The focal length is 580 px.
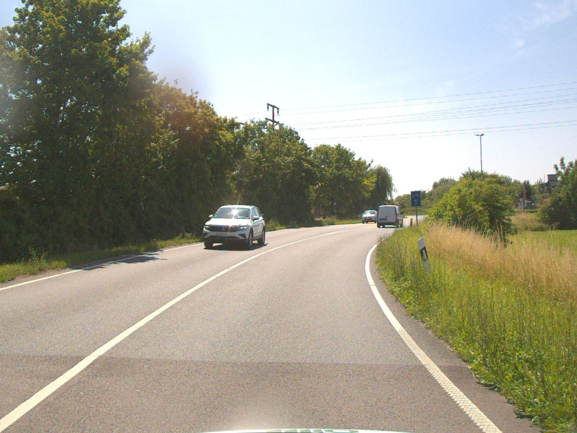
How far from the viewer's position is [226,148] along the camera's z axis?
34560mm

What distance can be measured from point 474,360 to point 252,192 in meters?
38.2

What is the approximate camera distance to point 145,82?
2040 centimetres

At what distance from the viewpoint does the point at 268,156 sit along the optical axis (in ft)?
158

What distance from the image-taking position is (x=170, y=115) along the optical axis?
3012 centimetres

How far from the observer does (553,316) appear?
5.90m

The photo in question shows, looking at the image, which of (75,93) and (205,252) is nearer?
(75,93)

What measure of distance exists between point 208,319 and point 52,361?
2.70m

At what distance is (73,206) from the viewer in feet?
66.6

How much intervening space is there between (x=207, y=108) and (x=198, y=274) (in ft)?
67.4

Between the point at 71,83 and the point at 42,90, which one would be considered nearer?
the point at 71,83

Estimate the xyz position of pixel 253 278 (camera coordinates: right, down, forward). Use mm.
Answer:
(-808, 1359, 13428)

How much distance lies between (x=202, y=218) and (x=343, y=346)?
2588 cm

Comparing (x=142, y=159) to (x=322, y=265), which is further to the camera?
(x=142, y=159)

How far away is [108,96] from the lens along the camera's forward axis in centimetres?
2059

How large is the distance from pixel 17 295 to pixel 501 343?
8.03 m

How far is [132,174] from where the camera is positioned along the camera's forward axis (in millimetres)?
23422

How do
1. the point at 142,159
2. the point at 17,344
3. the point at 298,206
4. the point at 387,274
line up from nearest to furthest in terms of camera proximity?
the point at 17,344, the point at 387,274, the point at 142,159, the point at 298,206

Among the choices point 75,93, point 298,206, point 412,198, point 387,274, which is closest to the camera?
point 387,274

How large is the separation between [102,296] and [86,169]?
533 inches

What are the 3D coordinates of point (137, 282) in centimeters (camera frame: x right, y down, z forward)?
(-317, 132, 1219)

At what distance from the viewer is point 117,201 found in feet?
76.6

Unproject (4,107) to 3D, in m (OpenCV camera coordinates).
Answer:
(-8.81, -3.23, 17.96)
